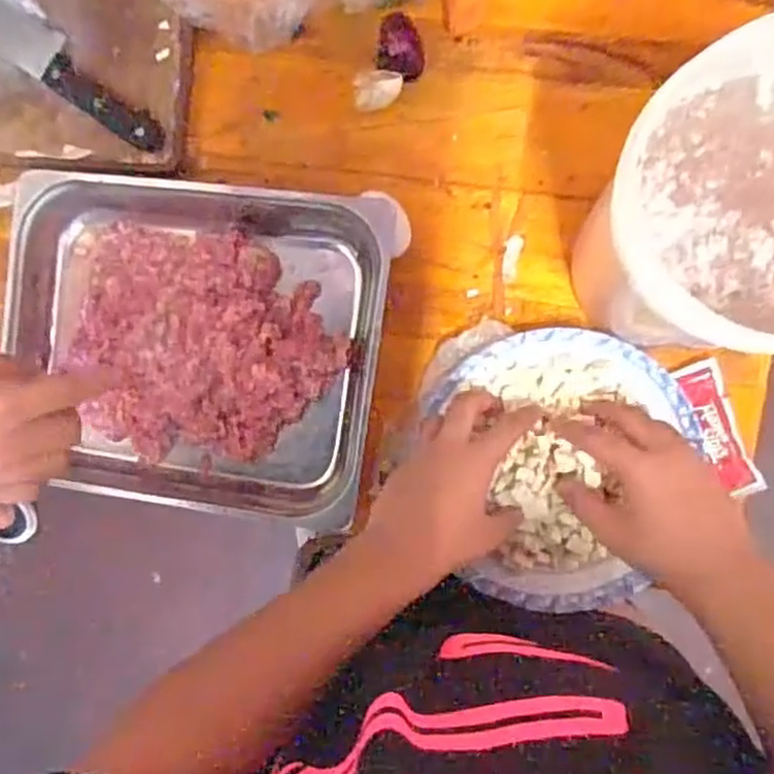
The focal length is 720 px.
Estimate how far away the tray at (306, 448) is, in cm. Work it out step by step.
Opposite edges: (1, 345), (380, 345)
True size ≈ 31.5 cm
Size in pixels = 380 - 1 = 379 px
Depth = focal length · true size / size in pixels = 720 · 31.5 / 379 = 59.8 cm
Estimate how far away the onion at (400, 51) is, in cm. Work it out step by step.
Opposite edges: (405, 13), (405, 82)
True size ≈ 5.5 cm
Size in pixels = 82 - 13 = 69 px
Depth = focal length · true size / size in pixels = 720 · 5.5 / 69 = 57.4 cm
